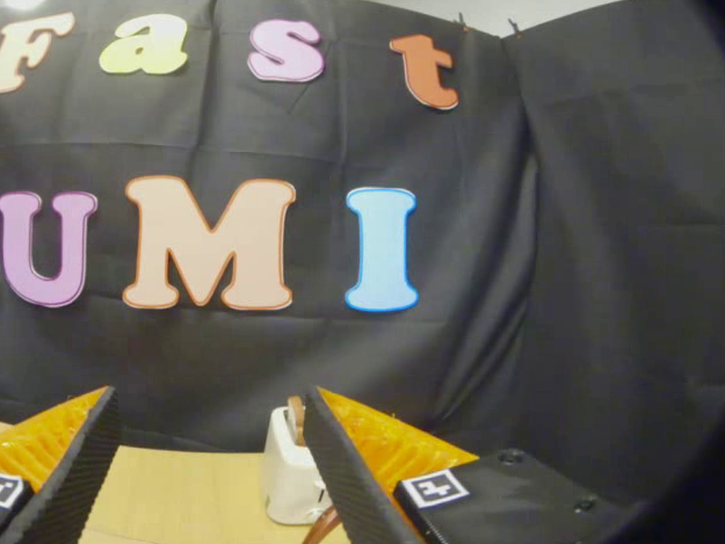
1. Can you measure point (218, 139) to the cream toaster at (290, 479)? (Unit: meters) Use a full sentence.
The vector from point (218, 139) to the cream toaster at (290, 479) has a length of 0.779 m.
2. How do the cream toaster at (290, 479) and point (251, 74) compare, which is closer to the camera? Use a full sentence.
Between point (251, 74) and the cream toaster at (290, 479), the nearer to the camera turns out to be the cream toaster at (290, 479).
3. Find the distance between point (218, 139) and the camera. (Unit: meters) Use a full sentence.
Point (218, 139) sits 0.762 m from the camera.
4. Answer this for the image: point (464, 21) closer to the camera than point (383, 350)? Answer yes or no.
no
5. What distance separates point (307, 72) from the camera? (Unit: meters) Use a full sentence.
From the viewpoint of this photo, point (307, 72) is 0.852 m away.
6. Would point (243, 245) be more than 0.3 m from the camera in this shot? Answer yes or no.
yes
7. Find the real distance, not the image one, between point (323, 296) and point (464, 21). (Unit: meters) Use a full sentence.
The real-world distance between point (323, 296) and point (464, 21) is approximately 1.478 m.
8. If you measured straight from point (243, 245) to point (383, 350) with a ruler, what would you get? (Unit: meters) Use a full sentence.
Point (383, 350) lies at a distance from point (243, 245) of about 0.418 m.
